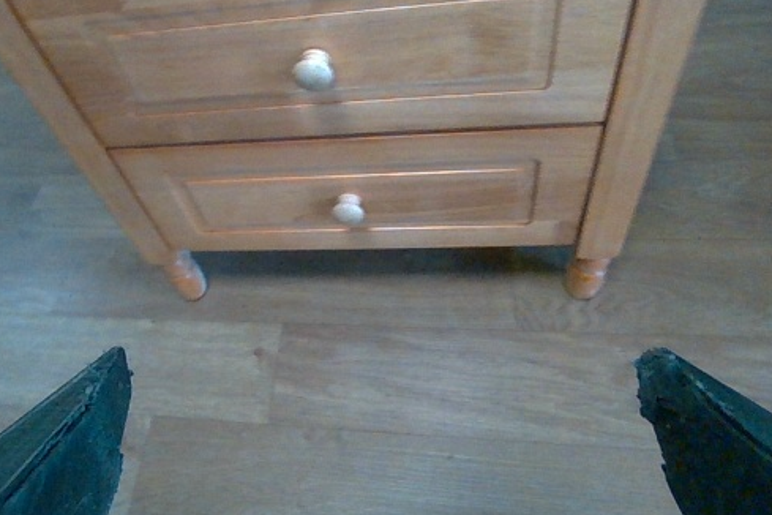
The estimated distance from the drawer at [485, 187] to the round pale knob at [313, 73] is 17.7 centimeters.
In reality, the round pale knob at [313, 73] is 2.4 centimeters wide.
The round pale knob at [313, 73] has a depth from the camera of 39.1 centimeters.
